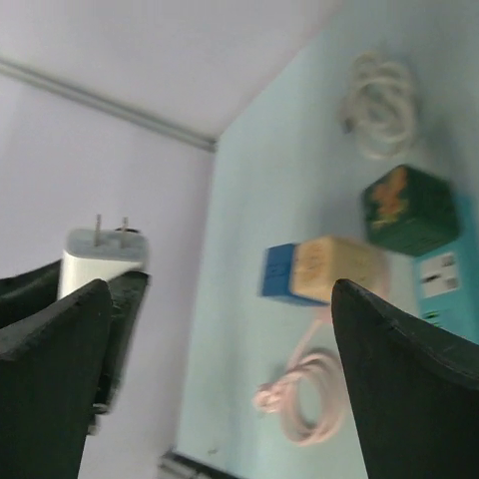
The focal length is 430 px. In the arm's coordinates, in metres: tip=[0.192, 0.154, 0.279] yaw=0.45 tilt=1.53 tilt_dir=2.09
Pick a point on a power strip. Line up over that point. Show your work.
Power strip: at (454, 283)
Going straight down, the gripper lands: right of the image
Offset right in the image ~ -0.068 m
Offset up in the image ~ 0.097 m
Image right, in the arm's axes = (cos(yaw), sin(yaw)) = (cos(0.45), sin(0.45)) = (0.900, 0.435)
Image up, in the arm's axes = (-sin(yaw), cos(yaw)) = (-0.435, 0.900)
Move = offset right * image right + offset up * image up = -0.068 * (0.900, 0.435) + 0.097 * (-0.435, 0.900) = (-0.103, 0.058) m
Goal = tip + move = (0.192, 0.154) + (-0.103, 0.058) = (0.089, 0.212) m
Length of the move = sqrt((-0.103)**2 + 0.058**2) = 0.118 m
Lined up to begin with (within 0.02 m)? 0.118 >= 0.02, so no
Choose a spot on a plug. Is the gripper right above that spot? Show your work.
Plug: at (100, 257)
Going straight down, the gripper lands: right of the image
Offset right in the image ~ -0.059 m
Offset up in the image ~ 0.039 m
Image right, in the arm's axes = (cos(yaw), sin(yaw)) = (cos(0.45), sin(0.45)) = (0.900, 0.435)
Image up, in the arm's axes = (-sin(yaw), cos(yaw)) = (-0.435, 0.900)
Move = offset right * image right + offset up * image up = -0.059 * (0.900, 0.435) + 0.039 * (-0.435, 0.900) = (-0.070, 0.009) m
Goal = tip + move = (0.192, 0.154) + (-0.070, 0.009) = (0.122, 0.163) m
Length of the move = sqrt((-0.070)**2 + 0.009**2) = 0.071 m
Lined up (within 0.02 m)? 0.071 >= 0.02, so no
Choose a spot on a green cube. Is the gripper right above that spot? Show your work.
Green cube: at (408, 210)
Going straight down, the gripper lands: right of the image
Offset right in the image ~ -0.046 m
Offset up in the image ~ 0.135 m
Image right, in the arm's axes = (cos(yaw), sin(yaw)) = (cos(0.45), sin(0.45)) = (0.900, 0.435)
Image up, in the arm's axes = (-sin(yaw), cos(yaw)) = (-0.435, 0.900)
Move = offset right * image right + offset up * image up = -0.046 * (0.900, 0.435) + 0.135 * (-0.435, 0.900) = (-0.100, 0.101) m
Goal = tip + move = (0.192, 0.154) + (-0.100, 0.101) = (0.092, 0.255) m
Length of the move = sqrt((-0.100)**2 + 0.101**2) = 0.142 m
Lined up (within 0.02 m)? 0.142 >= 0.02, so no
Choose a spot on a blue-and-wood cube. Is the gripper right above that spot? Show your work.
Blue-and-wood cube: at (324, 270)
Going straight down, the gripper lands: right of the image
Offset right in the image ~ -0.149 m
Offset up in the image ~ 0.138 m
Image right, in the arm's axes = (cos(yaw), sin(yaw)) = (cos(0.45), sin(0.45)) = (0.900, 0.435)
Image up, in the arm's axes = (-sin(yaw), cos(yaw)) = (-0.435, 0.900)
Move = offset right * image right + offset up * image up = -0.149 * (0.900, 0.435) + 0.138 * (-0.435, 0.900) = (-0.194, 0.059) m
Goal = tip + move = (0.192, 0.154) + (-0.194, 0.059) = (-0.002, 0.213) m
Length of the move = sqrt((-0.194)**2 + 0.059**2) = 0.203 m
Lined up (within 0.02 m)? 0.203 >= 0.02, so no
